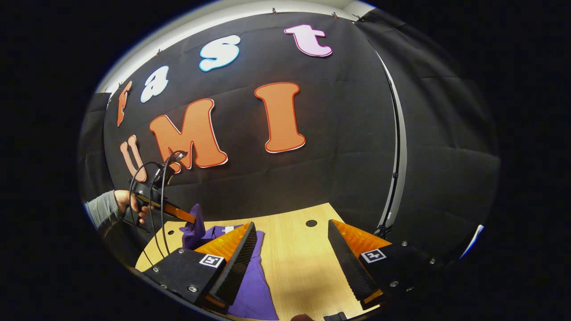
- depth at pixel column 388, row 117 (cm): 56.9
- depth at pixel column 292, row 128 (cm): 54.2
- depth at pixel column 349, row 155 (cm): 63.3
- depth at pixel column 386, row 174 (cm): 68.7
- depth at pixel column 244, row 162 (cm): 56.5
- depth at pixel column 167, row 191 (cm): 55.4
